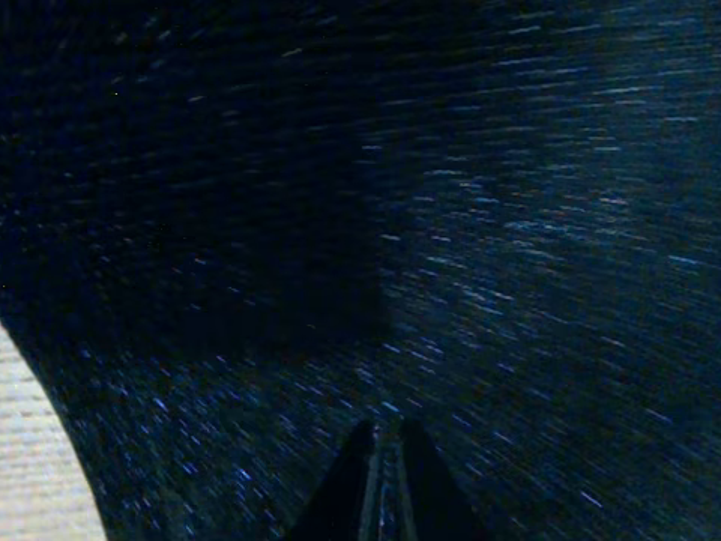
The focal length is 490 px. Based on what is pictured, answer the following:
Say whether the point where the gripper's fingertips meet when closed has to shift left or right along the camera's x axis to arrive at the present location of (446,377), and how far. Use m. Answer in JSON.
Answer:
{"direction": "right", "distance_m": 0.020}

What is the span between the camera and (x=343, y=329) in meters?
0.120

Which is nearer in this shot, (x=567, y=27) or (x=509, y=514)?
(x=567, y=27)

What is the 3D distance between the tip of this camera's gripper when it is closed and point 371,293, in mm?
36

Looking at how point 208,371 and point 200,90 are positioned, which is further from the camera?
point 208,371

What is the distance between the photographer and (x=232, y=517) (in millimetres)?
133

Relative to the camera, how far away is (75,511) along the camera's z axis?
128 millimetres

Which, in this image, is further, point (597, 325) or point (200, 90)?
point (597, 325)

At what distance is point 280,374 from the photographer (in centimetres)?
12.1

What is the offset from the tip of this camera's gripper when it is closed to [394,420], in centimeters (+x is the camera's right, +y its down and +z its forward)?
(0.6, 0.6, 3.5)

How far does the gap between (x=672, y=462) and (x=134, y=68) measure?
0.186m

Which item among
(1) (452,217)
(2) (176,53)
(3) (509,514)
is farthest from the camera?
(3) (509,514)

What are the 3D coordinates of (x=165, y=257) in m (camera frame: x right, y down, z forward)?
(-0.042, -0.003, 0.108)

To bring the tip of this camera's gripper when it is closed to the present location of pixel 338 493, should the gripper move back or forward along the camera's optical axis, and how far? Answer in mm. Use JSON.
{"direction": "back", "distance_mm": 31}

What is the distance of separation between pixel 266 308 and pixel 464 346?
5.2 centimetres

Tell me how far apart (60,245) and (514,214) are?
101 mm

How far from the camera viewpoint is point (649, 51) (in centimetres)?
11.1

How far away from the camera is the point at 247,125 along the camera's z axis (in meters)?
0.101

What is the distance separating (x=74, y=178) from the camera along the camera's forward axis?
10.0 cm

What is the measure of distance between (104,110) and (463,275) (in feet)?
0.282

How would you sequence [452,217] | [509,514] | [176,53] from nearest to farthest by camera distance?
1. [176,53]
2. [452,217]
3. [509,514]

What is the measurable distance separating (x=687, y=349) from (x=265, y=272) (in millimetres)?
125

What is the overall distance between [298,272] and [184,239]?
26mm

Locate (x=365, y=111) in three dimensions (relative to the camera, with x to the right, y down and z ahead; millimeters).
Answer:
(1, -34, 103)

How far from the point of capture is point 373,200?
11.1cm

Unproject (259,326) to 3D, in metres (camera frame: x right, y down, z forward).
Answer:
(-0.024, 0.013, 0.116)

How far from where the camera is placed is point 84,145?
0.321ft
